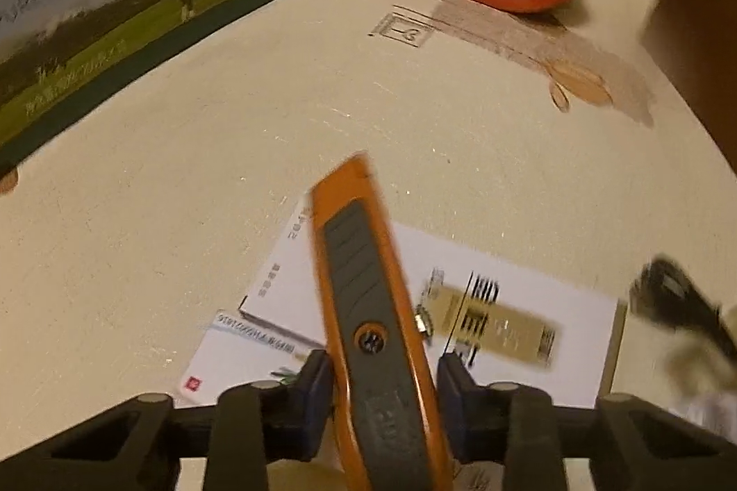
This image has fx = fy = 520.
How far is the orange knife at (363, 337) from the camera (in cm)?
15.7
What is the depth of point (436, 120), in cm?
29.5
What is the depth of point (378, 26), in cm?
34.0
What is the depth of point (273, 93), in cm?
29.8
